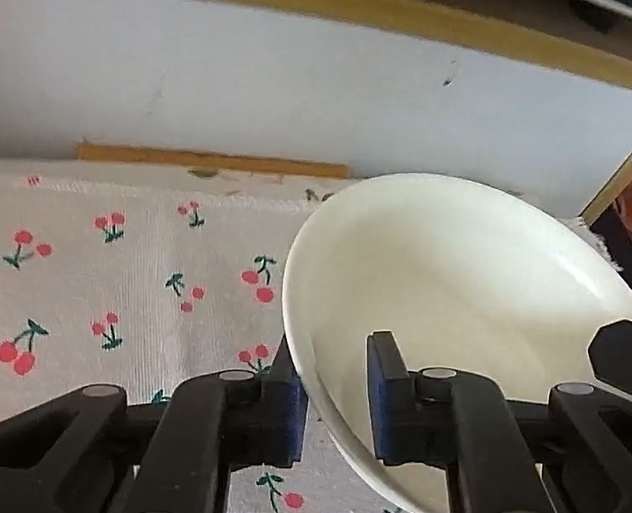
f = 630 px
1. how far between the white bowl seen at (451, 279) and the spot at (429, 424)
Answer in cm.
Measured point to point, the white bowl seen at (451, 279) and the spot at (429, 424) are 10.2 centimetres apart.
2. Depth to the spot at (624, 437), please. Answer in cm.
The distance between the camera and the spot at (624, 437) comes out to 8.5 centimetres.
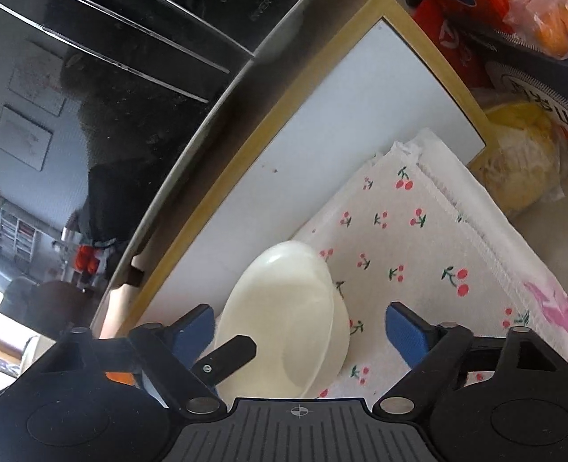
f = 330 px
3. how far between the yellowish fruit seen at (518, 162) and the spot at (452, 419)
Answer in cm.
Measured point to point, the yellowish fruit seen at (518, 162) and the spot at (452, 419) are 41.1 centimetres apart.
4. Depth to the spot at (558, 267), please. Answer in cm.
The distance between the camera and the spot at (558, 267) comes out to 33.2 centimetres.
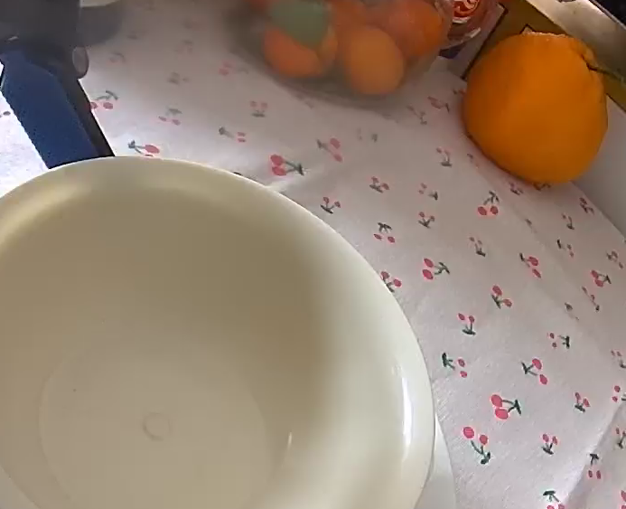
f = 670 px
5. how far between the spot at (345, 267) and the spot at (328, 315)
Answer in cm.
Measured point to point, the spot at (345, 267) and the spot at (328, 315) are 1.2 centimetres apart.
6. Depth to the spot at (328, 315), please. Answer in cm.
The distance between the camera and the spot at (328, 315) comes out to 15.8 centimetres.
